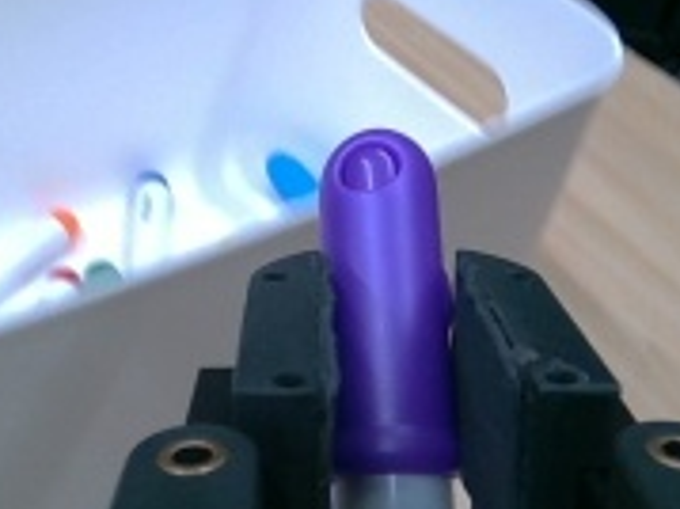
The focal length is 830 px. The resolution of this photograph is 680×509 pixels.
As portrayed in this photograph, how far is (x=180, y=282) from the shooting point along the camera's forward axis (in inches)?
6.31

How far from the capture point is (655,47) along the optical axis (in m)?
1.722

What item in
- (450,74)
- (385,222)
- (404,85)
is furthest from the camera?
(450,74)

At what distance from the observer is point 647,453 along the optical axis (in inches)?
2.62

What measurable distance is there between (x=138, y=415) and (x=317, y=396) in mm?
127

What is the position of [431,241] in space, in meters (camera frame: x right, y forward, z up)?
(0.011, 0.102, 0.002)

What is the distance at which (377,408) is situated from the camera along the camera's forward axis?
90 mm

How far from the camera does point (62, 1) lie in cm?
30.3

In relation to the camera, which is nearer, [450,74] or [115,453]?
[115,453]

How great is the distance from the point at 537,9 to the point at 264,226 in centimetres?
14.3

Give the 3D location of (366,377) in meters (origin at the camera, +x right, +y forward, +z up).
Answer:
(0.003, 0.092, -0.014)

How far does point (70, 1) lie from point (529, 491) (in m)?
0.283

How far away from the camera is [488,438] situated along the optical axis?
0.264ft

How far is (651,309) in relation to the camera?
37.5 cm

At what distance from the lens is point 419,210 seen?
0.337 ft

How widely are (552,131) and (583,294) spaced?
6.92 inches

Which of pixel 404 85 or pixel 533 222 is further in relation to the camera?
pixel 404 85

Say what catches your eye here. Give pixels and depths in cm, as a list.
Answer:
- purple-capped marker (385, 305): 9.5 cm
